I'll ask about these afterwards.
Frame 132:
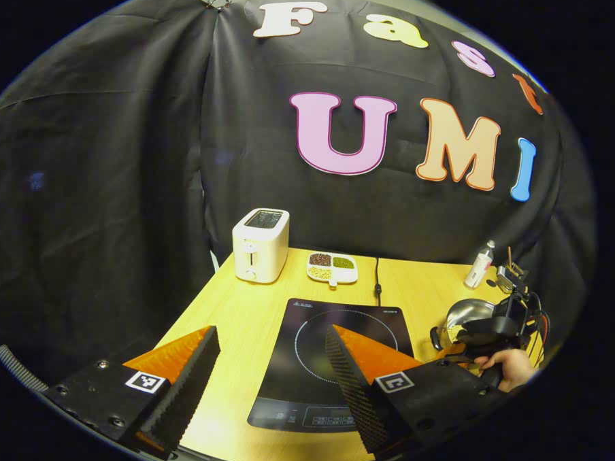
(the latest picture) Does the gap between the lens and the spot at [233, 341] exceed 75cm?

No.

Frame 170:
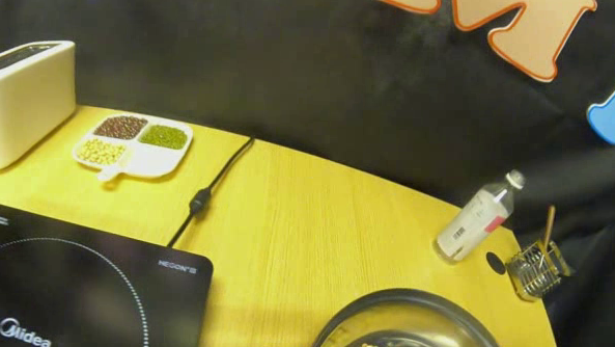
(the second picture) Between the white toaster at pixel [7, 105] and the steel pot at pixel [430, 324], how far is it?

57.4cm or so.

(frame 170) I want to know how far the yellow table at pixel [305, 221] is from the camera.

The depth is 42.7cm.

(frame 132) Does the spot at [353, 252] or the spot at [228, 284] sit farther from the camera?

The spot at [353, 252] is deeper.

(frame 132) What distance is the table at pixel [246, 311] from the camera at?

It's 44.8cm away.

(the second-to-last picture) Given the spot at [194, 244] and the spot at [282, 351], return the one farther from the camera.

Looks like the spot at [194, 244].

